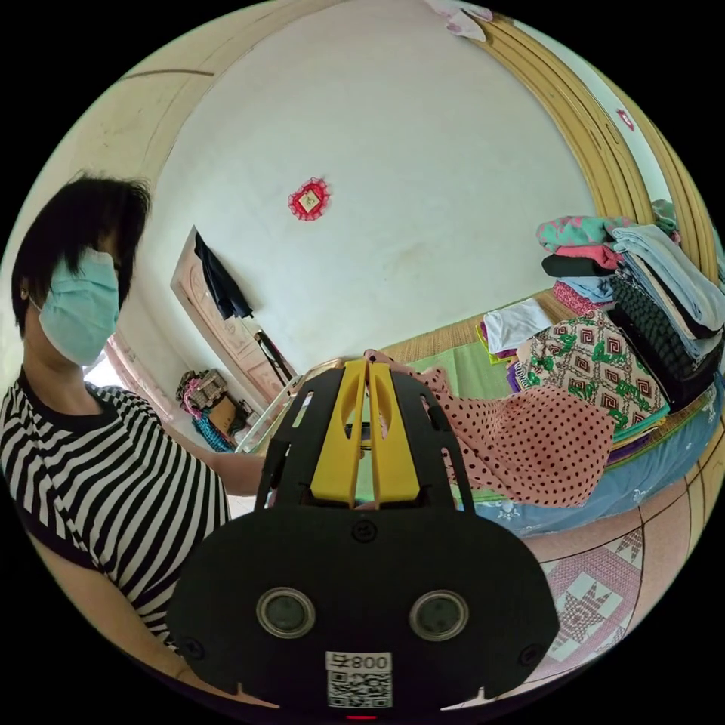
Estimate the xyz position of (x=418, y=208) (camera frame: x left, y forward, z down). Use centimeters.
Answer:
(-31.5, 101.4, -92.8)

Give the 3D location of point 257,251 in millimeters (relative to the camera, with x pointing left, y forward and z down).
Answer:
(896, 1480, -964)

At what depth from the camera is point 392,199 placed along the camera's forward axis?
102.5 cm

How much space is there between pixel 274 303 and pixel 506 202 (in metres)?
1.912

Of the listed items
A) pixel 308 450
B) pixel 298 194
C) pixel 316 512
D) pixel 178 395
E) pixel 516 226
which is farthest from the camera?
pixel 178 395

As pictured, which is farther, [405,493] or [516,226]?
[516,226]

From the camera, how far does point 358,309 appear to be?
5.139ft

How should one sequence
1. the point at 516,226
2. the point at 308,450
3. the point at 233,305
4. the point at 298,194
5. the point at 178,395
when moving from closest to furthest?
the point at 308,450 → the point at 516,226 → the point at 298,194 → the point at 233,305 → the point at 178,395

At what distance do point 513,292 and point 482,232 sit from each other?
0.427 m

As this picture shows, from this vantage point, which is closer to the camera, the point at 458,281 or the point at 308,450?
the point at 308,450

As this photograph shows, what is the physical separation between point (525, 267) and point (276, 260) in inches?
70.31

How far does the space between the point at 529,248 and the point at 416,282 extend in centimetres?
75.5

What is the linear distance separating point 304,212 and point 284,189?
0.253 m

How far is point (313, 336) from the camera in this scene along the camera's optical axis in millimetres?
1876

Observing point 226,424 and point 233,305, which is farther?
point 226,424

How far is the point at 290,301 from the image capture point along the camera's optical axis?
1.709m

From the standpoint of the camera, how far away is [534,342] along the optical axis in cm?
54.3

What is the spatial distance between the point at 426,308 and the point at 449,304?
0.532ft

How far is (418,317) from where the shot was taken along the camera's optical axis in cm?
145.2

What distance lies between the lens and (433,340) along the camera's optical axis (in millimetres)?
1354

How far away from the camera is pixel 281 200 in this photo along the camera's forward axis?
1.175 m

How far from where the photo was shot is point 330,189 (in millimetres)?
1074

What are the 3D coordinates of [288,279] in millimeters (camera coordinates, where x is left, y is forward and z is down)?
(626, 1582, -712)
